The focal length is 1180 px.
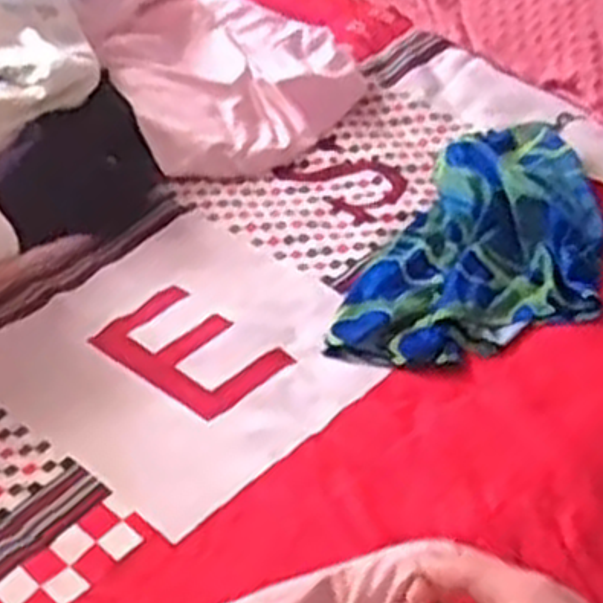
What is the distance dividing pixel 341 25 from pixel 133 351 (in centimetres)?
60.1

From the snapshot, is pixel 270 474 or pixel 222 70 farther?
pixel 222 70

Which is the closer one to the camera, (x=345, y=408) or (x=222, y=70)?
(x=345, y=408)

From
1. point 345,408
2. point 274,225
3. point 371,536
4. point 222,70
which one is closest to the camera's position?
point 371,536

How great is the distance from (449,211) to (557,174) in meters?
0.111

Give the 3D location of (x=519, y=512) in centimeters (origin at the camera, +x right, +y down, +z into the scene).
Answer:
(16.1, 15.5, 85.6)

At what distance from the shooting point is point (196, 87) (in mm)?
1283

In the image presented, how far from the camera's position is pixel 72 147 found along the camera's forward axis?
1.208 meters

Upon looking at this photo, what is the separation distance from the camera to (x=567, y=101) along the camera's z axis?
4.161 feet

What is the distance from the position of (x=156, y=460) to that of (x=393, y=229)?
1.168ft

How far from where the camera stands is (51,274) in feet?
3.696

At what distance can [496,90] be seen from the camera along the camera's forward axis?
4.275 feet

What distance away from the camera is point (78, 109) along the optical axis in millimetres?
1221

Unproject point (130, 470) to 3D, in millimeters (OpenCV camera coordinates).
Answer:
(-132, 131, 910)

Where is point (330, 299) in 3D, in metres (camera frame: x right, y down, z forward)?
(0.027, 0.000, 1.074)

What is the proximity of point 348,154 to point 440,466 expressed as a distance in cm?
46.5

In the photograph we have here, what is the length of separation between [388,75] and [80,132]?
13.94 inches

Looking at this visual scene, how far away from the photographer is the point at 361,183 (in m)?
1.221

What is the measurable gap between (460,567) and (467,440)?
0.409m

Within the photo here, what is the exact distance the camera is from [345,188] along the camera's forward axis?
121.4 centimetres

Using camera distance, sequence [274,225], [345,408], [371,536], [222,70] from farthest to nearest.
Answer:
[222,70], [274,225], [345,408], [371,536]

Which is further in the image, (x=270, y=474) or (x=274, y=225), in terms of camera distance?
(x=274, y=225)

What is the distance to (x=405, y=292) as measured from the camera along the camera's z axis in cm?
104.2
